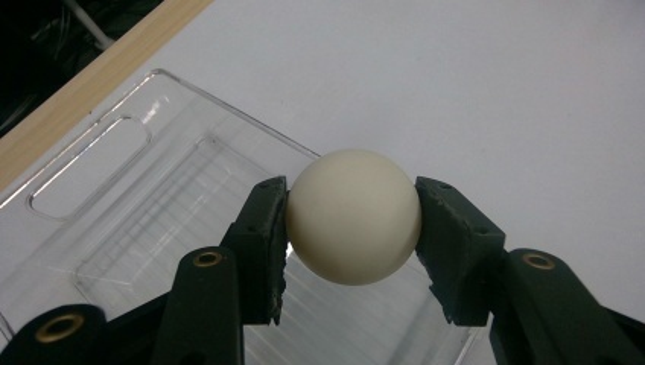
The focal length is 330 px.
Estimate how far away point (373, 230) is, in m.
0.084
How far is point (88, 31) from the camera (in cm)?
140.3
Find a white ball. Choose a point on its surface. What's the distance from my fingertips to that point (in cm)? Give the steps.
Where the fingertips would meet: at (350, 204), depth ≈ 11.4 cm
White ball: at (352, 203), depth ≈ 8.6 cm
Ahead = object depth − fingertip depth = 8.6 − 11.4 = -2.8 cm
Right of the fingertips ≈ -0.2 cm
Down from the fingertips ≈ -0.2 cm
Total distance = √(ahead² + right² + down²) = √((-2.8)² + (-0.2)² + (-0.2)²) = 2.8 cm
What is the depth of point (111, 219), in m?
0.274
